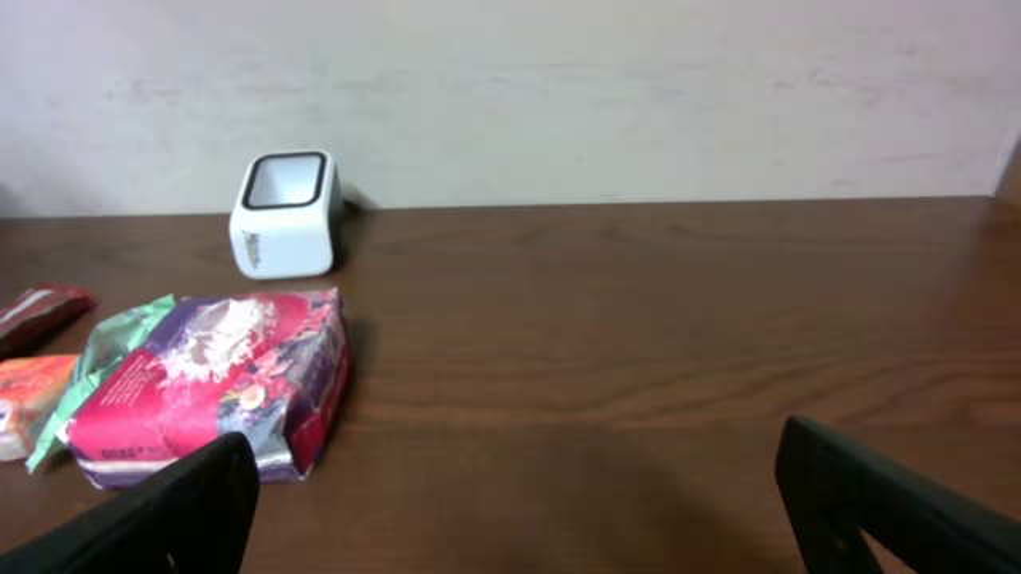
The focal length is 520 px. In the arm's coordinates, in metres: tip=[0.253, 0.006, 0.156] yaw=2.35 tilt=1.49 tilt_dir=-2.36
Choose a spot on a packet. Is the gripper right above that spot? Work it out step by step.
Packet: at (240, 365)
Spot straight below the gripper: below the picture
Offset right in the picture ~ -0.154 m
Offset up in the picture ~ 0.163 m
Picture right, in the arm's axes = (cos(yaw), sin(yaw)) = (cos(2.35), sin(2.35)) = (-0.703, 0.711)
Picture up, in the arm's axes = (-sin(yaw), cos(yaw)) = (-0.711, -0.703)
Move = offset right * picture right + offset up * picture up = -0.154 * (-0.703, 0.711) + 0.163 * (-0.711, -0.703) = (-0.008, -0.224) m
Target = tip + move = (0.253, 0.006) + (-0.008, -0.224) = (0.245, -0.218) m
Length of the move = sqrt((-0.008)**2 + (-0.224)**2) = 0.224 m
Lined up (within 0.02 m)? 0.224 >= 0.02, so no
